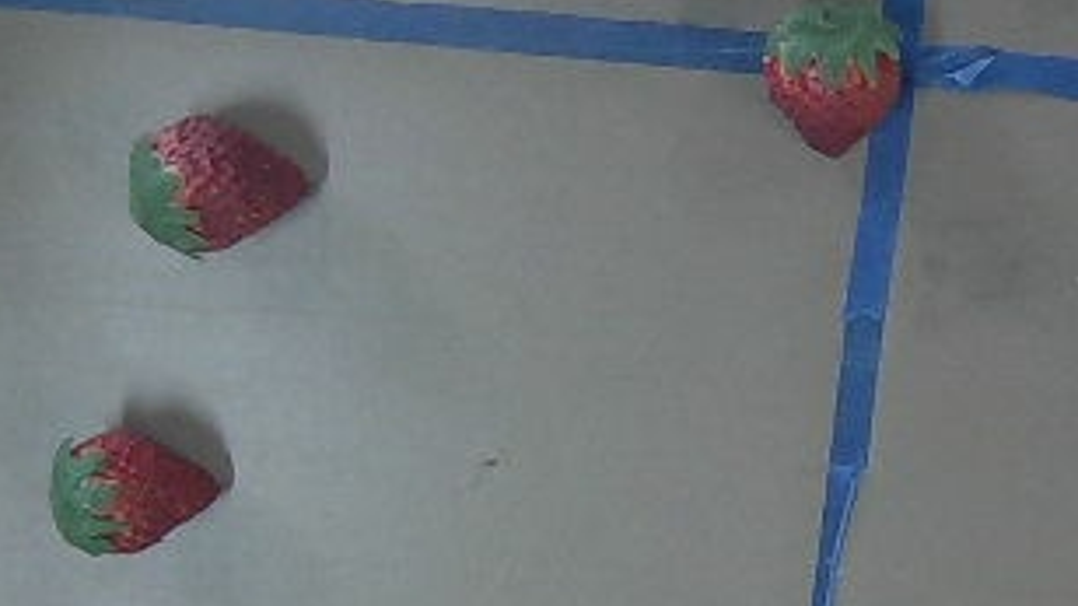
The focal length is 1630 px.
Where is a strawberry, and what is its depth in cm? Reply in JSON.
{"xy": [834, 54], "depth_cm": 36.0}
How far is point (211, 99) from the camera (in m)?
0.392
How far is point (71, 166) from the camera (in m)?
0.397
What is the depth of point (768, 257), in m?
0.402
